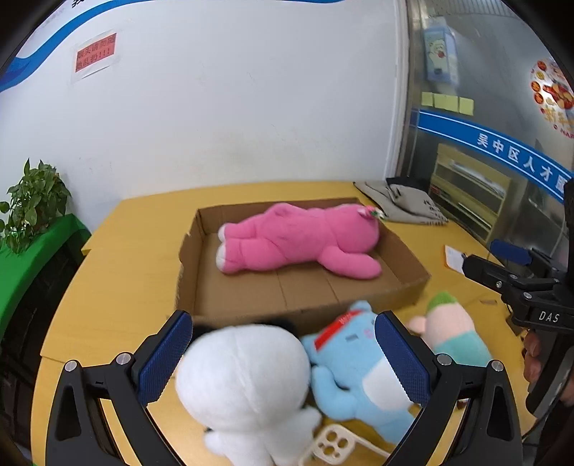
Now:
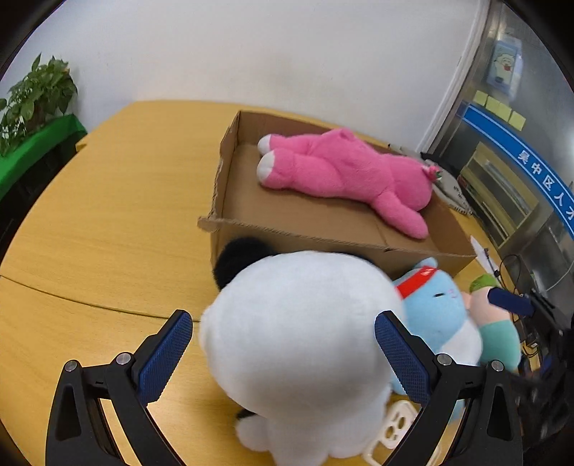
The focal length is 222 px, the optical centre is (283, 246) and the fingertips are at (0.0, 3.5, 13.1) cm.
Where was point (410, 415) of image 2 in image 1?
[350, 437]
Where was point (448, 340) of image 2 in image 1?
[365, 376]
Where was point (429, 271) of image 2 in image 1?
[346, 317]
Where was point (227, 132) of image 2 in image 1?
[187, 235]
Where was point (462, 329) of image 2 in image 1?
[380, 364]
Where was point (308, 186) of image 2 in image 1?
[257, 266]
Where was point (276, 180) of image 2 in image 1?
[230, 267]
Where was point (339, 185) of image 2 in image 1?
[280, 257]
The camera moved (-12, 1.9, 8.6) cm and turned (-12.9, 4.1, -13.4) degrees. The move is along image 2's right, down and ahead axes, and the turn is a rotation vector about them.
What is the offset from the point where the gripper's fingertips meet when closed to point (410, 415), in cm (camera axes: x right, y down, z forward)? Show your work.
Match in image 1: (350, 437)
Lens distortion: too large to triangulate
Estimated depth: about 15.6 cm
Right of the camera: about 13.8 cm
Down from the camera: about 18.4 cm
Offset = (right, down, depth) - fingertips = (13.8, 18.4, 15.6) - (0.0, 3.5, 13.1) = (13.8, 14.9, 2.5) cm
If I closed now, would that point be between the fingertips? no
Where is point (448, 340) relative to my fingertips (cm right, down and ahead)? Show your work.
Match in image 1: (365, 376)
Lens distortion: too large to triangulate
Estimated depth: about 16.6 cm
Right of the camera: about 17.2 cm
Down from the camera: about 9.8 cm
Offset = (right, down, depth) - fingertips = (17.2, 9.8, 16.6) - (0.0, 3.5, 13.1) = (17.2, 6.3, 3.5) cm
If I closed now, would that point be between the fingertips? no
